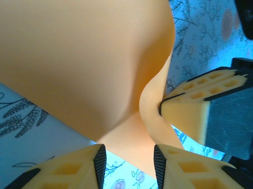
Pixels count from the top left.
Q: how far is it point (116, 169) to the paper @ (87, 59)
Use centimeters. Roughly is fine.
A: about 8 cm
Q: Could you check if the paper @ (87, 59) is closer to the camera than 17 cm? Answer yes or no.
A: yes
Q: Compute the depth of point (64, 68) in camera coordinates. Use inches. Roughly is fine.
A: about 3 in
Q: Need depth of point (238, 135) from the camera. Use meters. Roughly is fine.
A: about 0.11 m
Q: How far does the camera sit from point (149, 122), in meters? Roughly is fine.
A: about 0.12 m
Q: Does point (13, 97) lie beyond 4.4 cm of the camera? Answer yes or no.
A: yes
